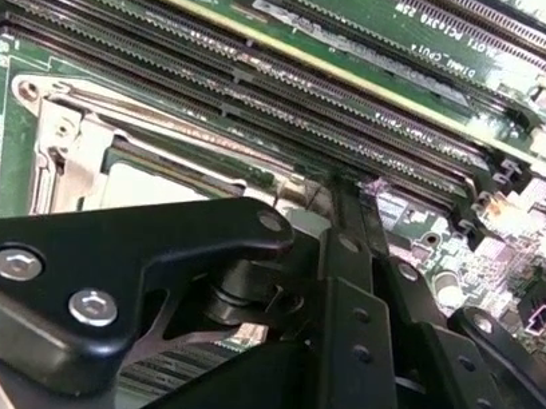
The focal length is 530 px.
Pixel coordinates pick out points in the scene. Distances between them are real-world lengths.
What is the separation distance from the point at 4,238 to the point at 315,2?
3.63 inches

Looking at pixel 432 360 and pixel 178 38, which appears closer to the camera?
pixel 432 360

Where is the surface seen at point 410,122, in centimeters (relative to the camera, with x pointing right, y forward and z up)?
(3.7, 14.1, 2.2)

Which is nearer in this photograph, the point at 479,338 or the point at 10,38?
the point at 479,338

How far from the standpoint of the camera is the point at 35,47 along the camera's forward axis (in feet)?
0.49

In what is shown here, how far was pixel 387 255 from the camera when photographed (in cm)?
12.6

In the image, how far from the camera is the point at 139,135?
15.4 centimetres

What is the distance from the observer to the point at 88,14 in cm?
13.9

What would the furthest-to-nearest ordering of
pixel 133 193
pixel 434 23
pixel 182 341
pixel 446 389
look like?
1. pixel 133 193
2. pixel 434 23
3. pixel 182 341
4. pixel 446 389

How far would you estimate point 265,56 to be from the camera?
0.455ft

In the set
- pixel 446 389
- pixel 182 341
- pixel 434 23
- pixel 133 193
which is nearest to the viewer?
pixel 446 389

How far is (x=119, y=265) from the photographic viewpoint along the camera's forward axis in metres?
0.08

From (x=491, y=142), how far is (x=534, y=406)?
6.6 cm

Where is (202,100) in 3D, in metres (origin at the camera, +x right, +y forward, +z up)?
(-0.019, 0.148, 0.028)

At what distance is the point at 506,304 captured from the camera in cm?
17.3

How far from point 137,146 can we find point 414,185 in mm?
81

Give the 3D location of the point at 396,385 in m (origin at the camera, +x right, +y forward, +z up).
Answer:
(0.021, 0.089, -0.031)

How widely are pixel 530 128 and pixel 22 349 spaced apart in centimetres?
11.8

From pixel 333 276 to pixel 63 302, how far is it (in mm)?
51

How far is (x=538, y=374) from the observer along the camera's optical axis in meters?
0.10

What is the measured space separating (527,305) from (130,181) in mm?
129

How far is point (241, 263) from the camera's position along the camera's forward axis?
0.10m

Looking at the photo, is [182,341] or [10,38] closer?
[182,341]
